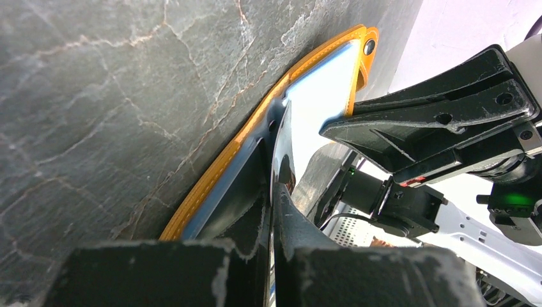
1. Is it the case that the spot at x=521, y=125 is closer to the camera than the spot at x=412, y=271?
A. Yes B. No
B. No
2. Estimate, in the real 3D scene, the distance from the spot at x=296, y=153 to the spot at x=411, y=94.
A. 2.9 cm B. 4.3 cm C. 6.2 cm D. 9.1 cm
D. 9.1 cm
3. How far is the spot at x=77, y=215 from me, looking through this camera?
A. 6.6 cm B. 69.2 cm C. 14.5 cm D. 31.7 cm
A. 6.6 cm
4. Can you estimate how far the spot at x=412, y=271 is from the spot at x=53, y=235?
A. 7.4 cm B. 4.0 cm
A. 7.4 cm
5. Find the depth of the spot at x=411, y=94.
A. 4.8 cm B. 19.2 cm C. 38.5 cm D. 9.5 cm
B. 19.2 cm
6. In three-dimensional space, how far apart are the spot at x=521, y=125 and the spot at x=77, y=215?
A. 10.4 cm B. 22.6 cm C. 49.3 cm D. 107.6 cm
B. 22.6 cm
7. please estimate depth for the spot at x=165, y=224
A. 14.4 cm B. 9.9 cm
B. 9.9 cm
